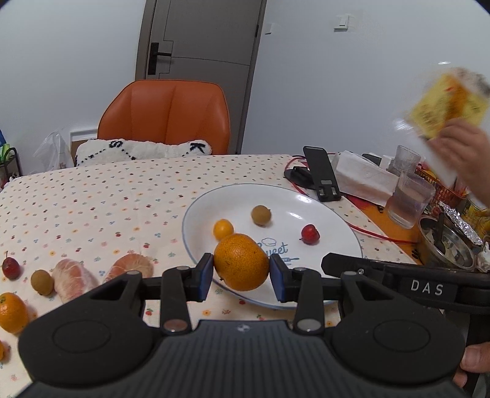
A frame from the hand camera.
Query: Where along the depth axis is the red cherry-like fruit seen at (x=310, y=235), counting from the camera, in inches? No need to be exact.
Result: Maybe 11 inches.
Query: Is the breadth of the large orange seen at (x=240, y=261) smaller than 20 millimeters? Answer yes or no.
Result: no
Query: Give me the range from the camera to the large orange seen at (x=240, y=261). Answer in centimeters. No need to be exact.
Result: Its depth is about 14 centimeters.
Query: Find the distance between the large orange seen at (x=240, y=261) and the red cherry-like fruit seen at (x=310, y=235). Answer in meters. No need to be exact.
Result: It's about 0.16 meters.
